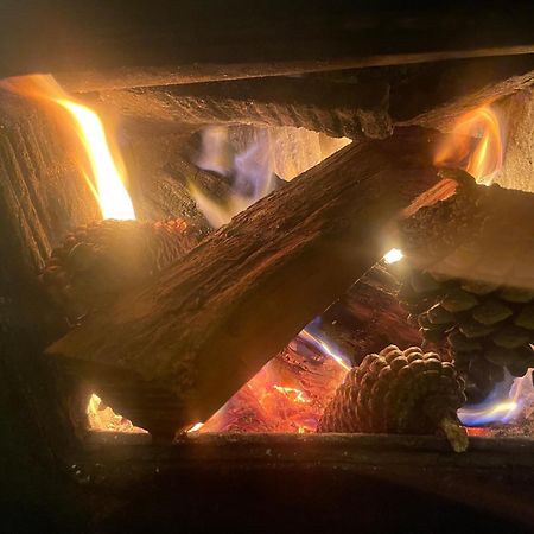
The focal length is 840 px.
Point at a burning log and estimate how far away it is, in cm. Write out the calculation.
Position in the image: (248, 285)
Edges: (102, 395), (433, 142)
Span in the image = sqrt((433 - 102)^2 + (395 - 142)^2) = 417 px
Actual span ≈ 28.8 cm
Distance from the camera = focal length * actual span / span in the image = 840 * 28.8 / 417 = 58.0 cm
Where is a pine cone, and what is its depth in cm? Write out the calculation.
Position in the image: (112, 260)
Edges: (45, 288), (199, 228)
Span in the image = sqrt((199 - 45)^2 + (288 - 228)^2) = 165 px
Actual span ≈ 11.7 cm
Distance from the camera = focal length * actual span / span in the image = 840 * 11.7 / 165 = 59.6 cm
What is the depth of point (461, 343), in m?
0.592
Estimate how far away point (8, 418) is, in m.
0.590
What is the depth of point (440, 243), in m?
0.606
